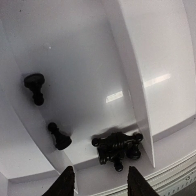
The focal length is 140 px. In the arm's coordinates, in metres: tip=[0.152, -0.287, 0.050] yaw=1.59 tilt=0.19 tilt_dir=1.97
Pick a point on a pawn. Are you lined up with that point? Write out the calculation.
Pawn: pixel (59, 137)
Spot straight below the gripper: (94, 146)
Gap right in the picture ≈ -0.031 m
Gap up in the picture ≈ 0.014 m
Picture right, in the arm's axes = (cos(yaw), sin(yaw)) = (cos(1.59), sin(1.59)) = (-0.019, 1.000)
Picture up, in the arm's axes = (-sin(yaw), cos(yaw)) = (-1.000, -0.019)
Move = gap right × picture right + gap up × picture up = -0.031 × (-0.019, 1.000) + 0.014 × (-1.000, -0.019) = (-0.013, -0.031) m
Goal = tip + move = (0.152, -0.287) + (-0.013, -0.031) = (0.139, -0.318) m
Length of the move = √((-0.013)² + (-0.031)²) = 0.034 m
Lined up (within 0.02 m)? 0.034 ≥ 0.02, so no
